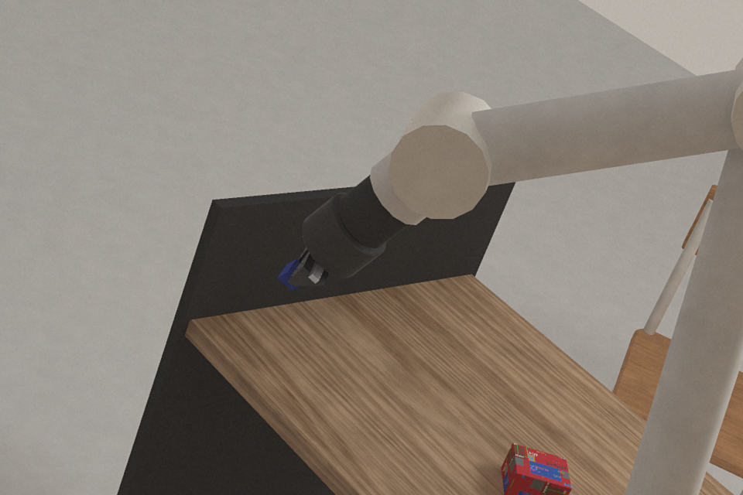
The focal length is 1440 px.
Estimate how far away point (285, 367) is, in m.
1.928
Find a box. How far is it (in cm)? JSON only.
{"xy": [534, 472], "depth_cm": 183.2}
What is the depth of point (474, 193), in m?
1.325
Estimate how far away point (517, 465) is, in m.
1.834
